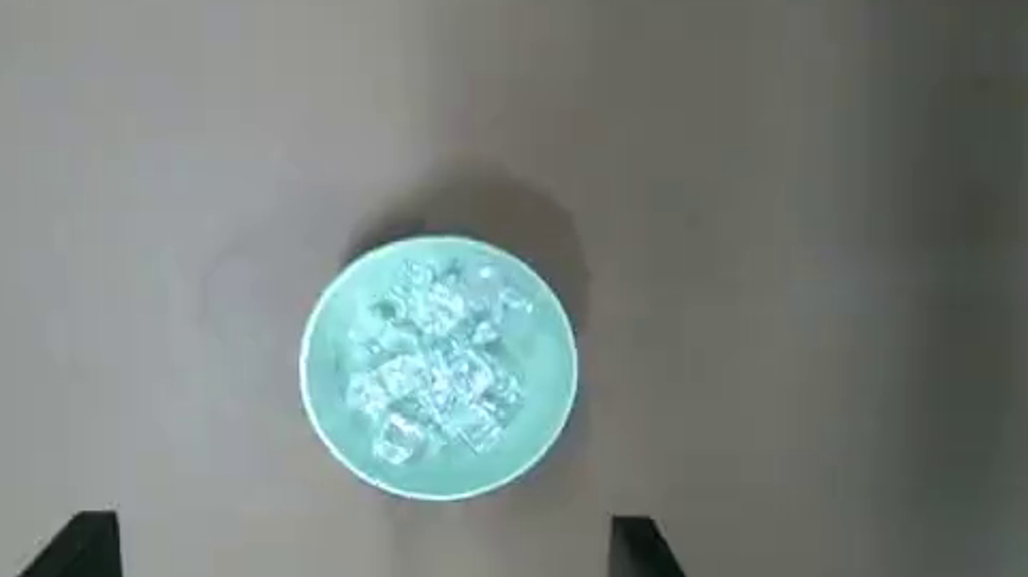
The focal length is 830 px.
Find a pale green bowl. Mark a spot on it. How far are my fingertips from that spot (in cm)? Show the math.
Where the fingertips would meet: pixel (370, 526), depth: about 15.6 cm
Pale green bowl: pixel (541, 342), depth: about 42.1 cm
Forward = object depth - fingertip depth = 42.1 - 15.6 = 26.5 cm
Right of the fingertips: about 7.3 cm
Down from the fingertips: about -0.7 cm
Straight-line distance = sqrt(forward^2 + right^2 + down^2) = sqrt(26.5^2 + 7.3^2 + (-0.7)^2) = 27.5 cm
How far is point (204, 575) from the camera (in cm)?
48.3
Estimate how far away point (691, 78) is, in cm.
42.9
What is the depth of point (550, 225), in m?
0.44
